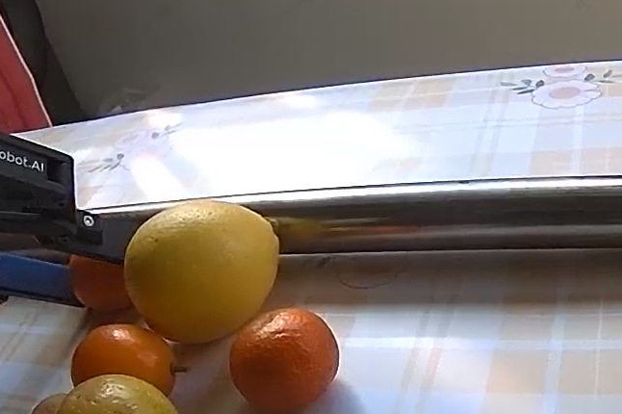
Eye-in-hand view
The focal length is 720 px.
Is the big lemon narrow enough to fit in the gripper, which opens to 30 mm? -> no
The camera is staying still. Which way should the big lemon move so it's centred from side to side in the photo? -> right
